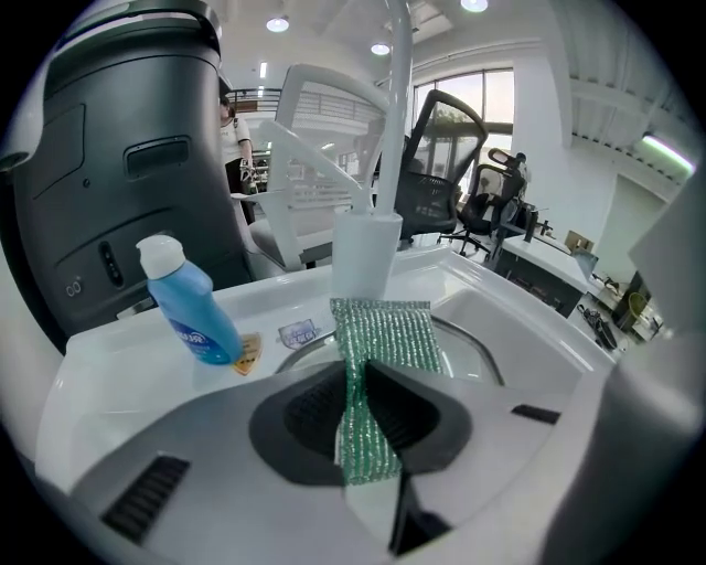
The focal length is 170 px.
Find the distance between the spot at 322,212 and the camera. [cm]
50.7 cm.

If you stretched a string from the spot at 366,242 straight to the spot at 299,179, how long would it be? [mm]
420 mm.

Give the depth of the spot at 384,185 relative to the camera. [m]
0.116 m.

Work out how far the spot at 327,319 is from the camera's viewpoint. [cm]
17.6 cm.

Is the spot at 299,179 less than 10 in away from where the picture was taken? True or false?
False.

